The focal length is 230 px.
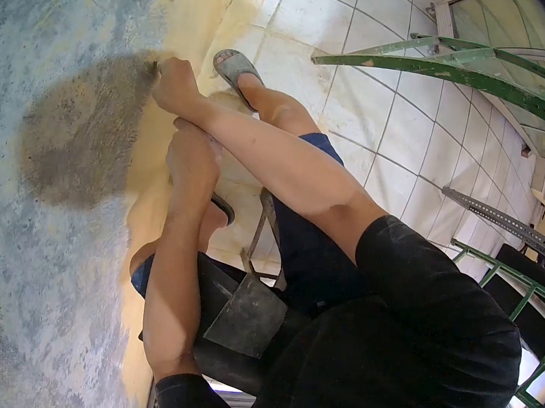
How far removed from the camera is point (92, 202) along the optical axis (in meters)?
0.271

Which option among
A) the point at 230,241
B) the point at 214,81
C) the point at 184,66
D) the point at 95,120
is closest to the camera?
the point at 95,120

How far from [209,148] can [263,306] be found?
0.252 metres

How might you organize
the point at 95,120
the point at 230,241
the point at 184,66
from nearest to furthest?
1. the point at 95,120
2. the point at 184,66
3. the point at 230,241

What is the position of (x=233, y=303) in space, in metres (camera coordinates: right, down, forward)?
(-0.053, 0.138, 0.296)

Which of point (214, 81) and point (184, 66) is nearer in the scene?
point (184, 66)

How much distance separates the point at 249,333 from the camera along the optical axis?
1.038ft

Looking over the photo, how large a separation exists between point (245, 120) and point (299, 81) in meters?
0.631

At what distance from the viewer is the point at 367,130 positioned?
87.7 cm

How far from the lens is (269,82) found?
30.06 inches

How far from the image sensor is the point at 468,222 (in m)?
1.145

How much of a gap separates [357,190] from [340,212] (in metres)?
0.034

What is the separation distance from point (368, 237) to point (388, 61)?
478 millimetres

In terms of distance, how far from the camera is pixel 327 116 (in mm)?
834

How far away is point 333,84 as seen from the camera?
2.610 feet

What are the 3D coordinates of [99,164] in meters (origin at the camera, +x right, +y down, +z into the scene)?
(-0.257, -0.061, 0.267)

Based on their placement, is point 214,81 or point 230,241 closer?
point 214,81

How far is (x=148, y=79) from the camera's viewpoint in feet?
1.081

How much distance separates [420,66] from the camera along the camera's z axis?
0.350 metres

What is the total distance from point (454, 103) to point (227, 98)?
1193 millimetres

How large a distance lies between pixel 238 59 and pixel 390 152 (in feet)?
2.441

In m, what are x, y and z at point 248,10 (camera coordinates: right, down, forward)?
(-0.072, -0.742, 0.637)
